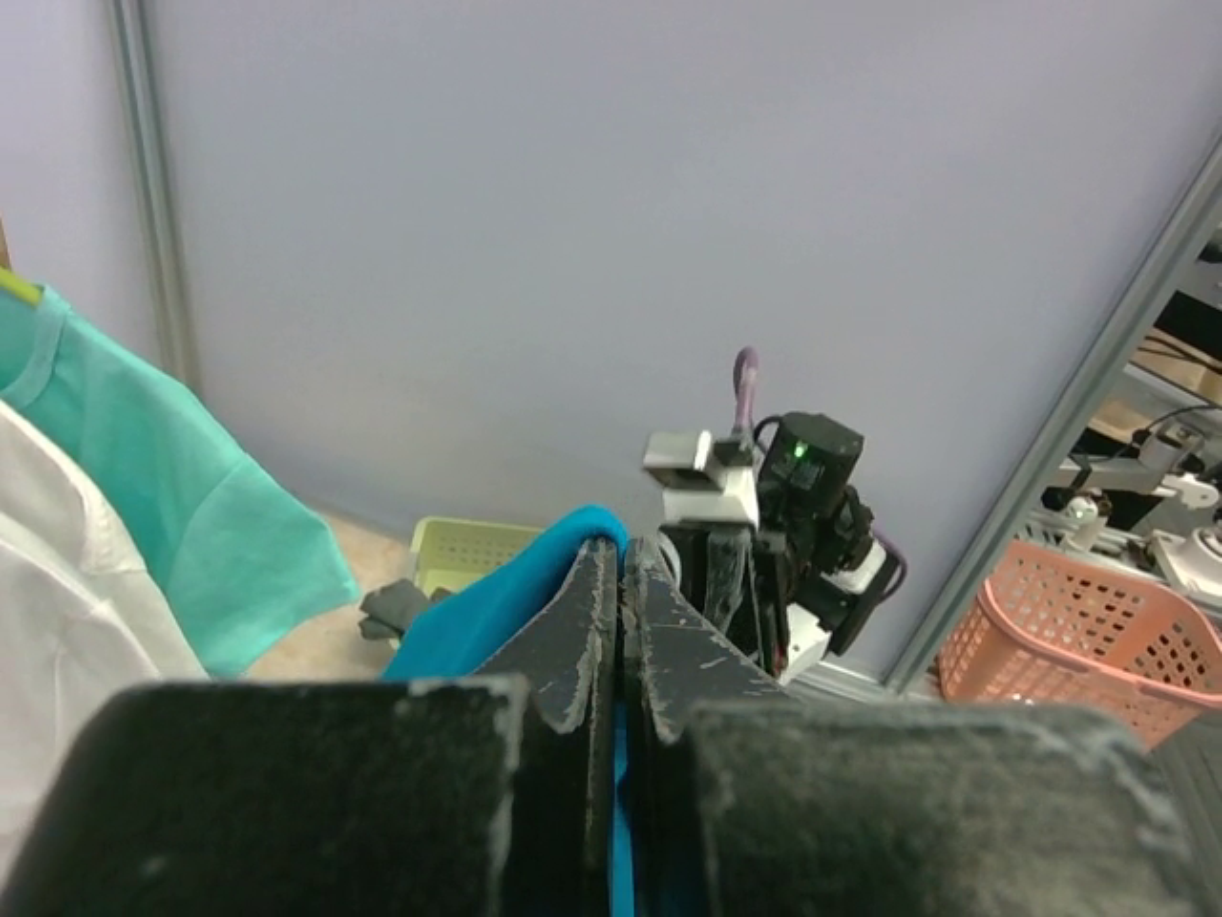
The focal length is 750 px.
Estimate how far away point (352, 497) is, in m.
1.040
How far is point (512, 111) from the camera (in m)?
0.734
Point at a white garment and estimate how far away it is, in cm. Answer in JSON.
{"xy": [48, 495], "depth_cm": 39.5}
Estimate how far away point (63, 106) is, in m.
0.762
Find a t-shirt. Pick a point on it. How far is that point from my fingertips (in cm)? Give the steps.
Where the fingertips would meet: pixel (625, 556), depth ~ 14.9 cm
T-shirt: pixel (243, 562), depth ~ 49.9 cm
Forward = object depth - fingertip depth = 49.9 - 14.9 = 35.0 cm
Right of the fingertips ~ -25.5 cm
Down from the fingertips ~ 5.0 cm
Distance = sqrt(forward**2 + right**2 + down**2) = sqrt(35.0**2 + (-25.5)**2 + 5.0**2) = 43.6 cm
